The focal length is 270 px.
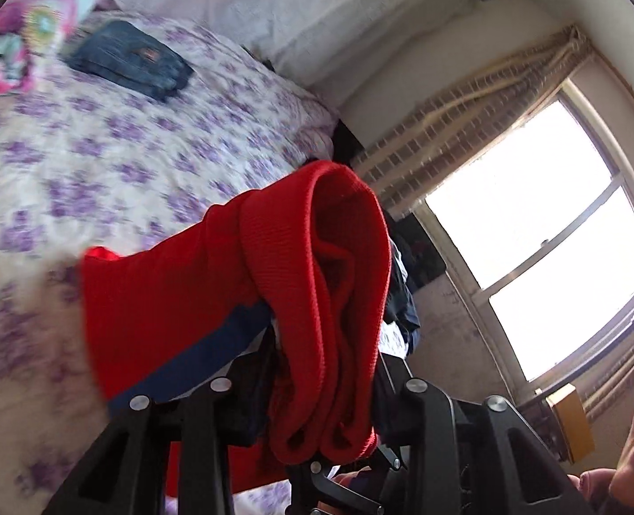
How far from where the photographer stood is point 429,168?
90.9 cm

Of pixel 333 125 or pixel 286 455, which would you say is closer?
pixel 286 455

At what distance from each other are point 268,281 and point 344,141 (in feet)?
3.553

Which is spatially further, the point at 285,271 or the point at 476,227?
the point at 476,227

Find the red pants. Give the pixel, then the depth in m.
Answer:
[311, 295], 0.081 m

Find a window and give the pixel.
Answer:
(538, 259)

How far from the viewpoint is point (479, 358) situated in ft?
3.298

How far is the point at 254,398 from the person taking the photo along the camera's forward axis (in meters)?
0.070

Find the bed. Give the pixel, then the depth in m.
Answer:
(97, 161), 0.226 m

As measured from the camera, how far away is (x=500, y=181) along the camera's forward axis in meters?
0.955

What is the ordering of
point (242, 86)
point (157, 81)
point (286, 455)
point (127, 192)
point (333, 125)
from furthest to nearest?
point (333, 125)
point (242, 86)
point (157, 81)
point (127, 192)
point (286, 455)

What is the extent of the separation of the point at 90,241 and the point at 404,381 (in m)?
0.263

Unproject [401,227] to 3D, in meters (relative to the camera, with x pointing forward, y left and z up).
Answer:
(1.067, -0.342, 0.124)

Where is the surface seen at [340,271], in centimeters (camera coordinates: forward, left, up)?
(9.9, -0.8, -0.5)

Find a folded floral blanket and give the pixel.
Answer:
(4, 50)

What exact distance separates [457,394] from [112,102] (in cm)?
151.5

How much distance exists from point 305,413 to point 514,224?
4.017 ft

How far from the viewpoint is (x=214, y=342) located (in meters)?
0.102

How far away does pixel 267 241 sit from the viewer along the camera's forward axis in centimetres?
8.6

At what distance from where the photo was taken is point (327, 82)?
906mm

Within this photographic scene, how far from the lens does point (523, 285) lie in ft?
3.034
